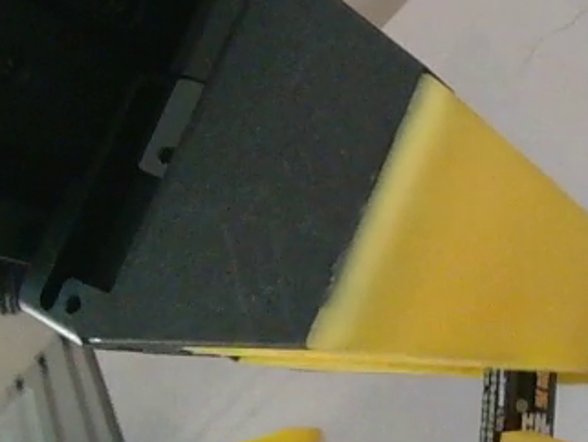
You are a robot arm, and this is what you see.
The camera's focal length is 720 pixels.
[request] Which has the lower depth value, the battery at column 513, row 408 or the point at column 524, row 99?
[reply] The battery at column 513, row 408.
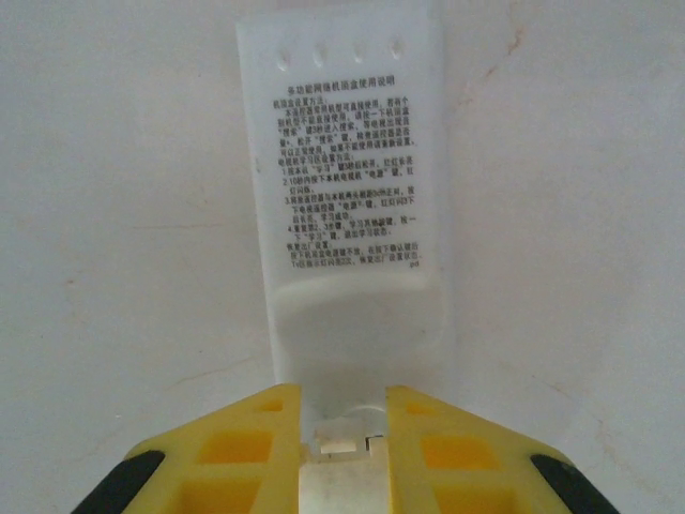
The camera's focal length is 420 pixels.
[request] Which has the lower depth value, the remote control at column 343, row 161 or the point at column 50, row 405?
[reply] The remote control at column 343, row 161.
